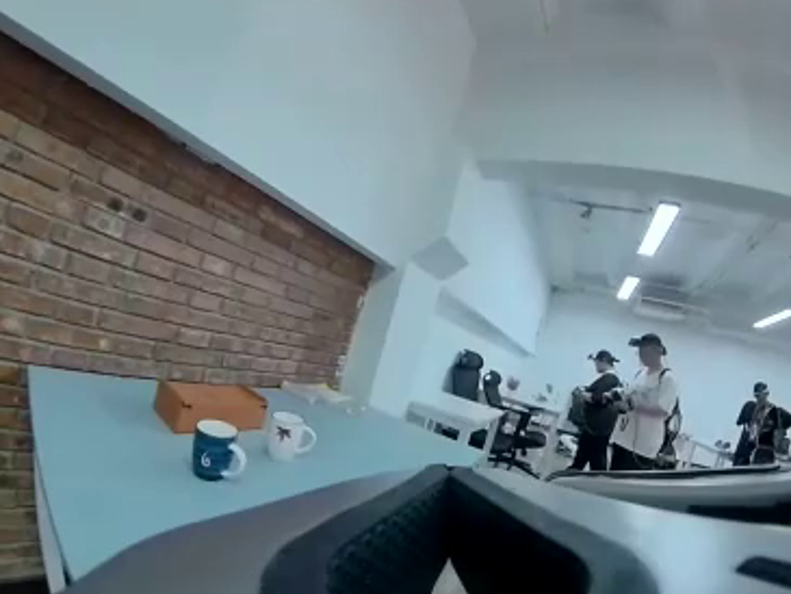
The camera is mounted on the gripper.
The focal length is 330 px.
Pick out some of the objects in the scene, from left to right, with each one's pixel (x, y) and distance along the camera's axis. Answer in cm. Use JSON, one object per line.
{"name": "brown cardboard box", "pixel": [180, 406], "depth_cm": 56.1}
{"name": "blue mug", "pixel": [215, 454], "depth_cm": 45.6}
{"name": "white mug", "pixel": [284, 430], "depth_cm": 63.0}
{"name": "white desk", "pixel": [464, 417], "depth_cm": 179.6}
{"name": "black office chair", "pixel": [464, 376], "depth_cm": 288.8}
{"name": "black office chair", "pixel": [508, 449], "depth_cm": 286.2}
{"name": "white desk", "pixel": [545, 417], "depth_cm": 375.9}

